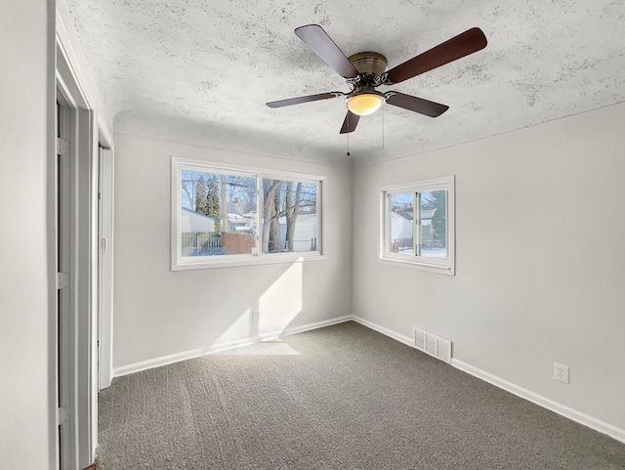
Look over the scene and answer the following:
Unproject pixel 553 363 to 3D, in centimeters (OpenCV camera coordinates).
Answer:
(191, 102, 240)

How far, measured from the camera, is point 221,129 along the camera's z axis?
315cm

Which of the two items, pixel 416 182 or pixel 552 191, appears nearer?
pixel 552 191

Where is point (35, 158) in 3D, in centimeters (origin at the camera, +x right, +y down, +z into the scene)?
(-76, -21, 84)

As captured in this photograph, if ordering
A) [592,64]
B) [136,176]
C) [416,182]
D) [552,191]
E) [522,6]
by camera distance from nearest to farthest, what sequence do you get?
1. [522,6]
2. [592,64]
3. [552,191]
4. [136,176]
5. [416,182]

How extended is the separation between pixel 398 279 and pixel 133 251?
9.60 feet

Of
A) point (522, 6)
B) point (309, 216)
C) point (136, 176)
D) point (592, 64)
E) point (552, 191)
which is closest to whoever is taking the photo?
point (522, 6)

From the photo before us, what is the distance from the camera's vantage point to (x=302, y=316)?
13.2 feet

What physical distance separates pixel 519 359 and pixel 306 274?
2.41 metres

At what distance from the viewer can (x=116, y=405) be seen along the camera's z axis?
2.35 meters

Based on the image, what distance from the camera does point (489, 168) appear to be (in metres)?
2.81

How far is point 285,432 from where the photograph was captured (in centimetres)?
210

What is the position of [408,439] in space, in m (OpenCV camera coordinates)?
(0.65, 1.38, 2.04)

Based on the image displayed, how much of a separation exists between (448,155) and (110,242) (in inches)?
132

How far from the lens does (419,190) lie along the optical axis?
355 cm

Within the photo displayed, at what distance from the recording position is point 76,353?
1.68 meters

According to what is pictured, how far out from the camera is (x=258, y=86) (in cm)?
222

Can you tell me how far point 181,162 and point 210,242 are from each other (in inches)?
35.4

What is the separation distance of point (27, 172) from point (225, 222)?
271 centimetres

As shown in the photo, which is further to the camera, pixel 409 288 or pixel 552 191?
pixel 409 288

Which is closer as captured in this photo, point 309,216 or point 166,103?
point 166,103

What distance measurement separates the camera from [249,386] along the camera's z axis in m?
2.67

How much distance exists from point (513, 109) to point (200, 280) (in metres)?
3.30
